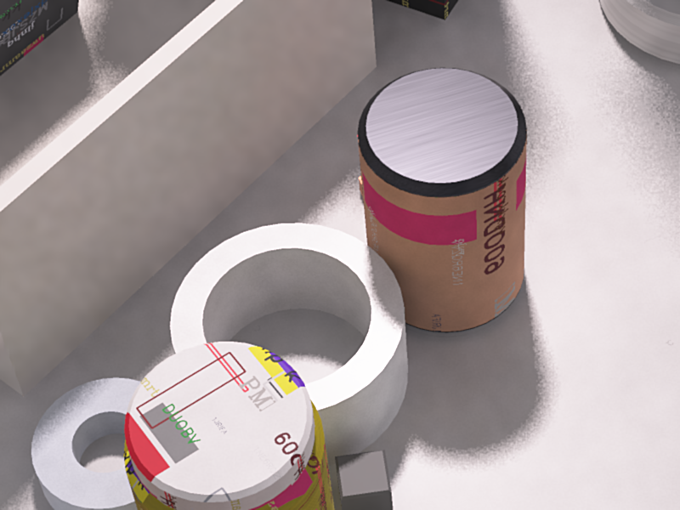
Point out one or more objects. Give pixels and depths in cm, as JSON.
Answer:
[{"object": "cube", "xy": [364, 481], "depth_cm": 82.3}]

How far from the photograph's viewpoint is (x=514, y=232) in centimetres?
85.6

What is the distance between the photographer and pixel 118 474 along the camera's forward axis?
2.747 ft

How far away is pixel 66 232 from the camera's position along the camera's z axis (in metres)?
0.849

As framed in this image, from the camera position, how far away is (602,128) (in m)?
0.964

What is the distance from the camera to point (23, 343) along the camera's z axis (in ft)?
2.841

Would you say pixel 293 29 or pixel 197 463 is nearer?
pixel 197 463

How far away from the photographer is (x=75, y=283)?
0.875 meters

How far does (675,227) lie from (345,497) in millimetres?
225

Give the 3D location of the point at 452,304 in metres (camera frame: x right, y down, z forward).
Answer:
(0.052, 0.023, 0.872)

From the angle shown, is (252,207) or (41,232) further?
(252,207)

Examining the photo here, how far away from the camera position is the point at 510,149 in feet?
2.680

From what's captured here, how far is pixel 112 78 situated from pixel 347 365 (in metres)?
0.256

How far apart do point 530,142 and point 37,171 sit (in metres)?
0.271

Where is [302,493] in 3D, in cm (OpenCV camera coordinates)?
(-1.4, 8.8, 70.2)

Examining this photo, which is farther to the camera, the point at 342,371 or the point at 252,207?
the point at 252,207

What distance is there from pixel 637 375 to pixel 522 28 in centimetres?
22.6

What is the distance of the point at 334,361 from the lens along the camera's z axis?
0.889 metres
